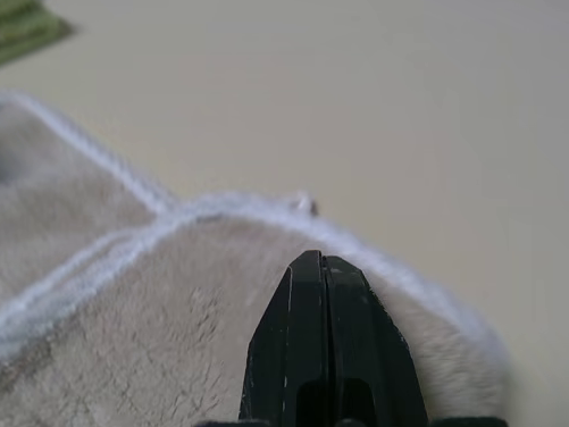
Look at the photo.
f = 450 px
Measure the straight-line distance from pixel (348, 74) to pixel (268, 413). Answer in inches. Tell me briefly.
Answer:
A string stretched from pixel (348, 74) to pixel (268, 413) would measure 10.2 in.
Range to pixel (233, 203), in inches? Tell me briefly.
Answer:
The estimated depth of pixel (233, 203) from the camera is 6.6 in.
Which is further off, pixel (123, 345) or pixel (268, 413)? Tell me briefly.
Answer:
Of the two, pixel (123, 345) and pixel (268, 413), the farther is pixel (123, 345).
